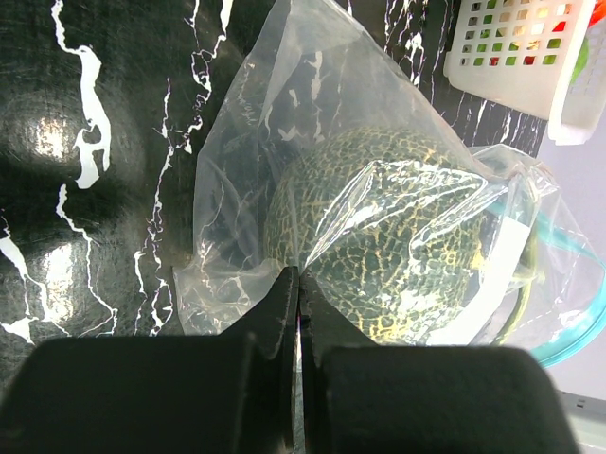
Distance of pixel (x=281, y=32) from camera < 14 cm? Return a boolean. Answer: false
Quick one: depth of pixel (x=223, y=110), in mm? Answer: 183 mm
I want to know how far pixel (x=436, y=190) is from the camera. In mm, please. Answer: 156 mm
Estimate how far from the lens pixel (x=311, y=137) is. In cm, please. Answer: 23.1 cm
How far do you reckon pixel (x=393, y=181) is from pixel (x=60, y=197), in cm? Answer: 13.2 cm
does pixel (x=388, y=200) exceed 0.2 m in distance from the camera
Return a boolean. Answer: false
